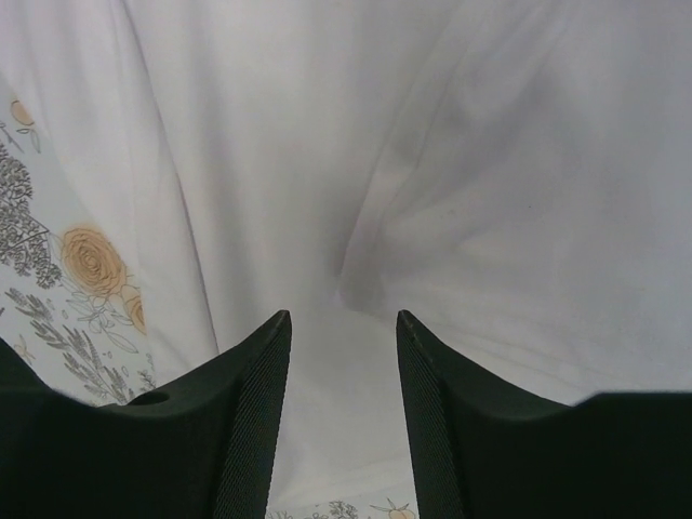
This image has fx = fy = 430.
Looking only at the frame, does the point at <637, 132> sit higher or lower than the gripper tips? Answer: Higher.
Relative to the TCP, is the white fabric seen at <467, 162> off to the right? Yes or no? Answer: Yes.
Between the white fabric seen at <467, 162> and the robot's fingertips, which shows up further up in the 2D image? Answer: The white fabric seen at <467, 162>.
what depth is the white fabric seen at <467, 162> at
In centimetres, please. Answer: ~15.5 centimeters.
